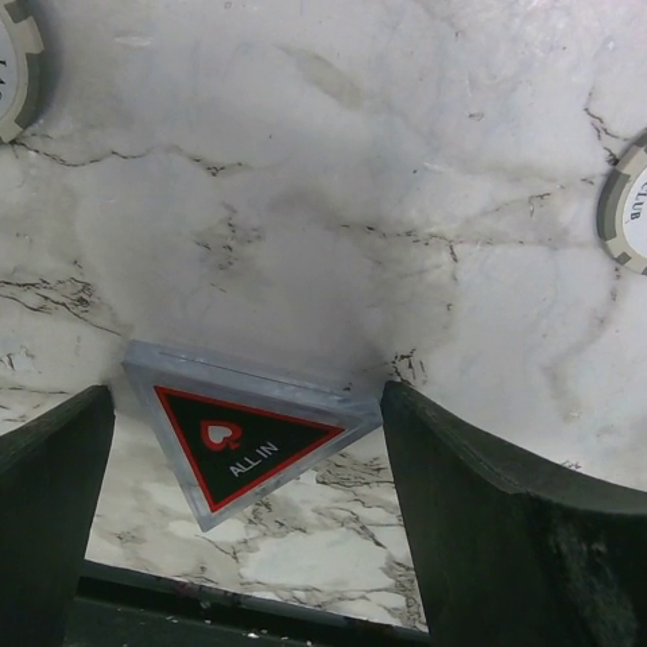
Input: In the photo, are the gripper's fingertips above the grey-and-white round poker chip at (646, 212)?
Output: no
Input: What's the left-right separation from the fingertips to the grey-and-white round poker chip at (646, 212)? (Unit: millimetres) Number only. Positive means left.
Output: -93
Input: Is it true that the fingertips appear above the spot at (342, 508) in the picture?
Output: yes
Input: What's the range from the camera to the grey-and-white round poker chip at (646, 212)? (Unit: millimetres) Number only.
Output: 120
